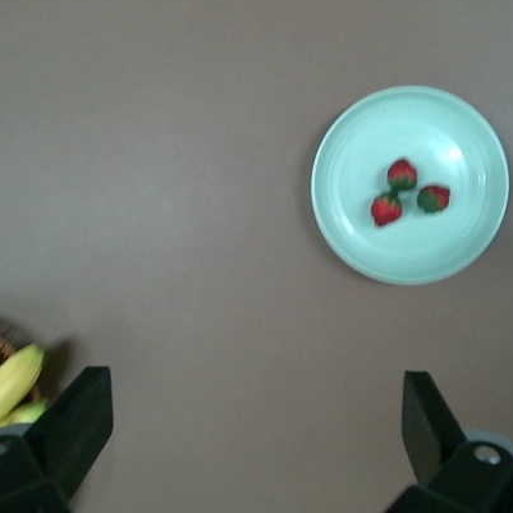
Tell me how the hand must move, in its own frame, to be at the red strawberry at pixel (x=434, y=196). Right by 6.1 inches, up by 1.9 inches, forward by 13.2 inches.
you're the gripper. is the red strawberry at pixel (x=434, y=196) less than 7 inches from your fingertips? No.
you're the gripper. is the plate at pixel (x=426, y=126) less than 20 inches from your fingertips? Yes.
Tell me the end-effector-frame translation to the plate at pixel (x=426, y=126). Right by 6.0 inches, up by 4.7 inches, forward by 14.5 inches.
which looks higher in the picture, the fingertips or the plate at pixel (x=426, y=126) The plate at pixel (x=426, y=126).
